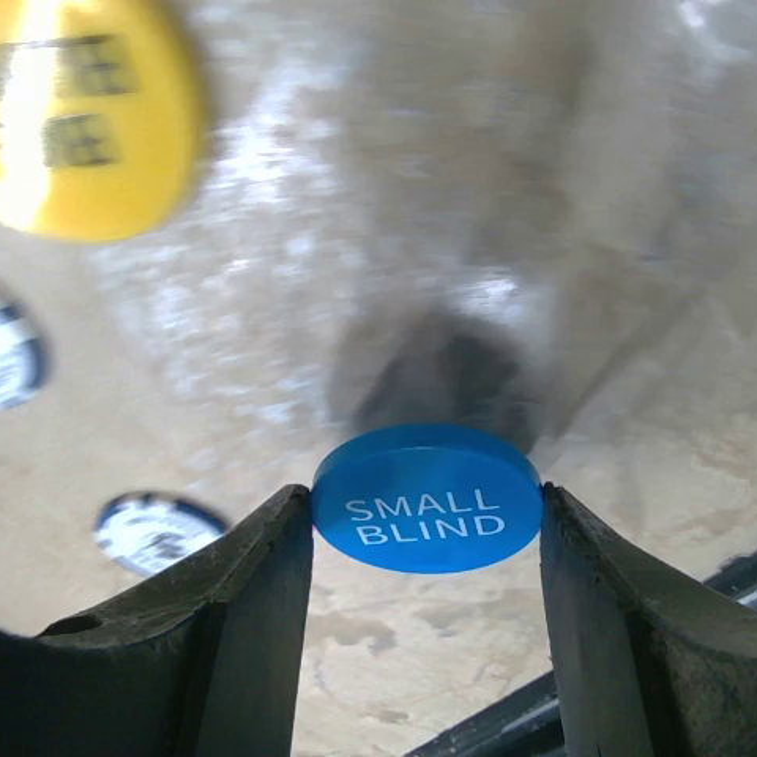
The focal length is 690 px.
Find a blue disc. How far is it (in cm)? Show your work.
Pixel: (428, 489)
Endpoints: (313, 499), (541, 499)
Apparent size = 541 − 313 = 228 px
True size ≈ 4.6 cm
Distance = focal length × true size / apparent size = 690 × 4.6 / 228 = 13.9 cm
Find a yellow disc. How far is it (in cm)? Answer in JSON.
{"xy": [43, 90], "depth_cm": 10.6}
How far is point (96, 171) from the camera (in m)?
0.114
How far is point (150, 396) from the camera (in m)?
0.155
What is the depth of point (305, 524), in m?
0.132
